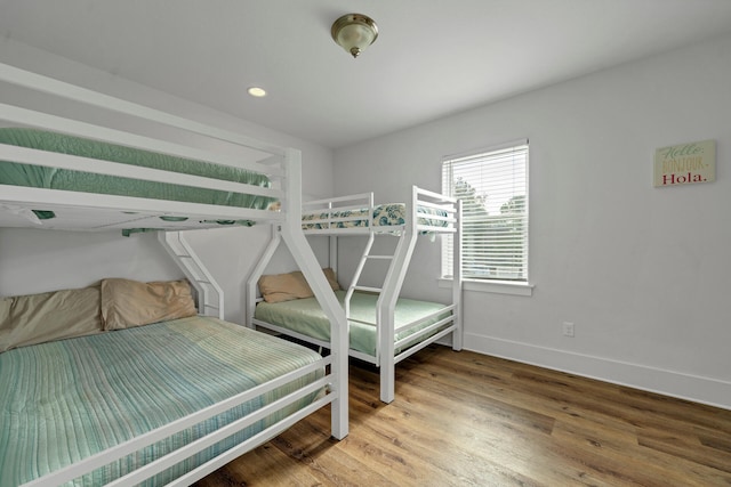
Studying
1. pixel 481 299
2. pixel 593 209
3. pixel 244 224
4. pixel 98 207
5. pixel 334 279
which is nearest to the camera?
pixel 98 207

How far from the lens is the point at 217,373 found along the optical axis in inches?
55.4

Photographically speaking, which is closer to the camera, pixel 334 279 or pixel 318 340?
pixel 318 340

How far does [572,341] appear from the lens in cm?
239

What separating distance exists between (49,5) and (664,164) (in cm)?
385

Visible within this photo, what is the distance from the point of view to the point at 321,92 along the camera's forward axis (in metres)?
2.55

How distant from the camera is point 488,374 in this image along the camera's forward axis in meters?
2.38

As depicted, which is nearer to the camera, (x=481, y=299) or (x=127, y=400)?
(x=127, y=400)

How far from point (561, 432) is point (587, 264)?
1.29 metres

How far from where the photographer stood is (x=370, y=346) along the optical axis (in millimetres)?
2086

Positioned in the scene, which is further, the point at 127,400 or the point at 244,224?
the point at 244,224

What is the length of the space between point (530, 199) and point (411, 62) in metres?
1.49

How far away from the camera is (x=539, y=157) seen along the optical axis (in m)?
2.53

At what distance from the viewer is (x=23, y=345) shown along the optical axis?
177cm

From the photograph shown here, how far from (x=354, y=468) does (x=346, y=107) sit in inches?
107

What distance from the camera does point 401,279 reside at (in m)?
2.09

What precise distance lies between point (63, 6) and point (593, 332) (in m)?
3.98

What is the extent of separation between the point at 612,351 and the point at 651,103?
180 centimetres

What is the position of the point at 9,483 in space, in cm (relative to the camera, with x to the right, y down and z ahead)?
(-92, 62, 78)

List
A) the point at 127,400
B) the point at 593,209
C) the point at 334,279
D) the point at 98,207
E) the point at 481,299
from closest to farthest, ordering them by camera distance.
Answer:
1. the point at 98,207
2. the point at 127,400
3. the point at 593,209
4. the point at 481,299
5. the point at 334,279

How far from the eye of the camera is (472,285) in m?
2.89

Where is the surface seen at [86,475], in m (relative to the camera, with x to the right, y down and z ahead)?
(-0.81, 0.67, 0.87)

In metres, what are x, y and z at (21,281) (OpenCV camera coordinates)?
(-2.24, 0.24, 1.95)
